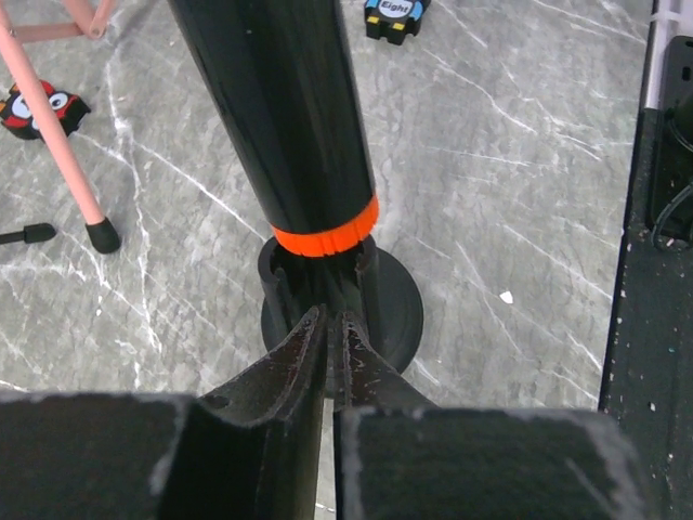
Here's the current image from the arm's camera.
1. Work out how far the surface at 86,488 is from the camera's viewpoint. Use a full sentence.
Judging by eye, the surface at 86,488 is 1.2 inches from the camera.
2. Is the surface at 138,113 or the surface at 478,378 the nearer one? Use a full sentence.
In the comparison between the surface at 138,113 and the surface at 478,378, the closer to the camera is the surface at 478,378.
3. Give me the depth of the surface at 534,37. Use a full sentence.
The distance between the lens and the surface at 534,37 is 17.0 inches.
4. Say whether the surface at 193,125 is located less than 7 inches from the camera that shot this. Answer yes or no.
No.
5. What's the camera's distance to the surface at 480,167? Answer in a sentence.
The distance between the camera and the surface at 480,167 comes out to 15.0 inches.
